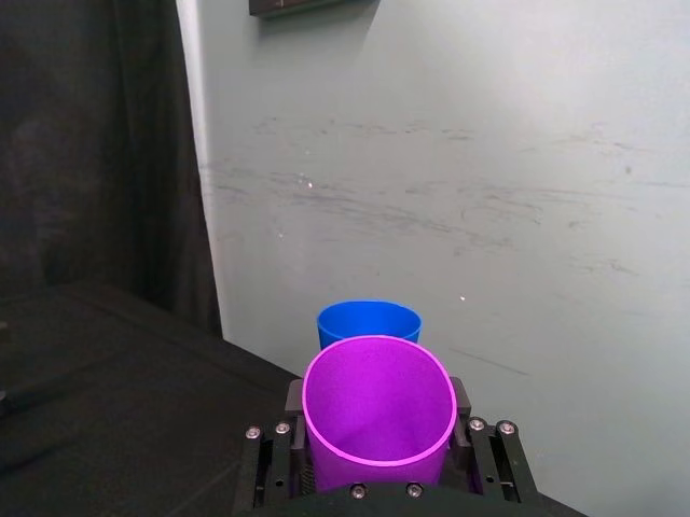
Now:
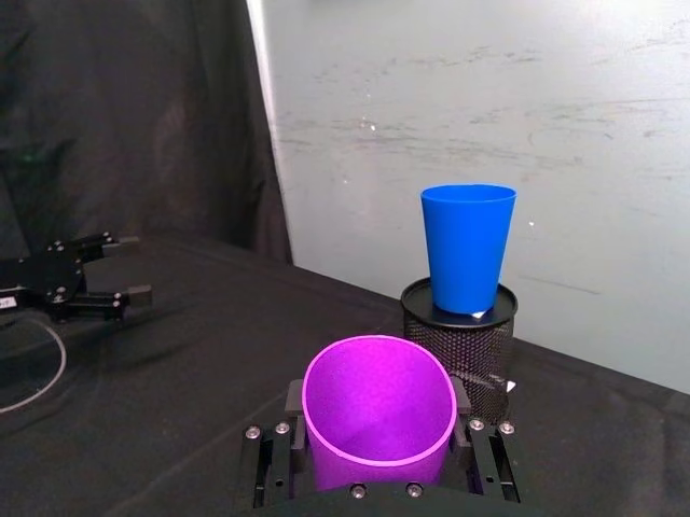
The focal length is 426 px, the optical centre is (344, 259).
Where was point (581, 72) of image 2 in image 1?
[511, 157]
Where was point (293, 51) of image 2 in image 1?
[234, 98]
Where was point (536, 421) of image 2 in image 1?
out of view
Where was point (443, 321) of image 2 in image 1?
hidden
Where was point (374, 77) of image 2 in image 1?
[313, 134]
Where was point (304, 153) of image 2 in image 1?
[240, 202]
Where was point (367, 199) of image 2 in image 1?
[302, 256]
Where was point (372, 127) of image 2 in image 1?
[309, 184]
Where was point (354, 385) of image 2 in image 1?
moved
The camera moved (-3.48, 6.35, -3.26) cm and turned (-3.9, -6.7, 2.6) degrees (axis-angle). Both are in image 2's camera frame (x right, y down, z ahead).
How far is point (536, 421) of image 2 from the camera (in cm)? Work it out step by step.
Same point in image 1: out of view, so can't triangulate
Depth ≈ 32.8 cm
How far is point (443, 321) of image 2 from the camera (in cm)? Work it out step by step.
Same point in image 1: hidden, so can't triangulate
Depth ≈ 29.0 cm
